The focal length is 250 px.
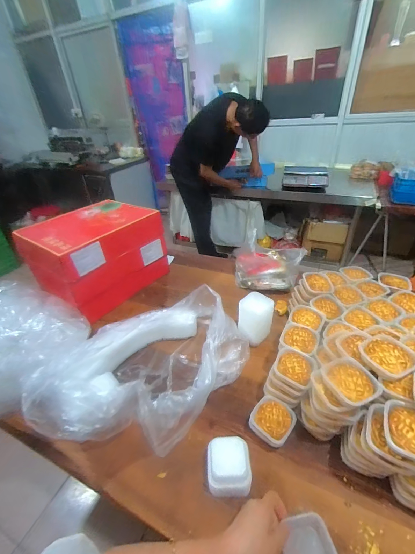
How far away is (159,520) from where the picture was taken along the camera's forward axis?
501 millimetres

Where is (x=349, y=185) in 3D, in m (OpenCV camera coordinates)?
(1.185, -0.764, 2.111)

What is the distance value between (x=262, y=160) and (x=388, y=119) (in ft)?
3.31

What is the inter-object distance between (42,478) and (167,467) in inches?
38.21

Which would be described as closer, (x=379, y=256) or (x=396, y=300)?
(x=396, y=300)

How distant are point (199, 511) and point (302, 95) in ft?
9.12

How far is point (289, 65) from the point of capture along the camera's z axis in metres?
2.08

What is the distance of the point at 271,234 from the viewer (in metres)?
2.43

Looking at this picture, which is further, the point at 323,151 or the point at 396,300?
the point at 323,151

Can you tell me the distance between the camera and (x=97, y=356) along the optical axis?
2.128ft

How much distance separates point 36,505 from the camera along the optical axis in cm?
106.1

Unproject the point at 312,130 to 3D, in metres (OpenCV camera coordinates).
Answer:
(0.920, -1.288, 2.229)

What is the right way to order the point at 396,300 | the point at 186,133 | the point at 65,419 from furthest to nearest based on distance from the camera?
1. the point at 186,133
2. the point at 396,300
3. the point at 65,419

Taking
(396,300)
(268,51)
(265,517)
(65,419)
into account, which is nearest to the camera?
(265,517)

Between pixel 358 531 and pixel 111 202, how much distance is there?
120.9cm

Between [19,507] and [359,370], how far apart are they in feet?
4.73

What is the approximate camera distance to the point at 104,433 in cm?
54.1

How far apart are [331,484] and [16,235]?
120.9 cm

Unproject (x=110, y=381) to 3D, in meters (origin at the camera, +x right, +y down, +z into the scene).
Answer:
(-0.246, 0.264, 0.645)

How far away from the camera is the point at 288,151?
2.40m

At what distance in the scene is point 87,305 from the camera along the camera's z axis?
0.93 m

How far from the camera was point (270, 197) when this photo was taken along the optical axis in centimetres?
219.5

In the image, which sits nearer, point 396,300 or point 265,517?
point 265,517
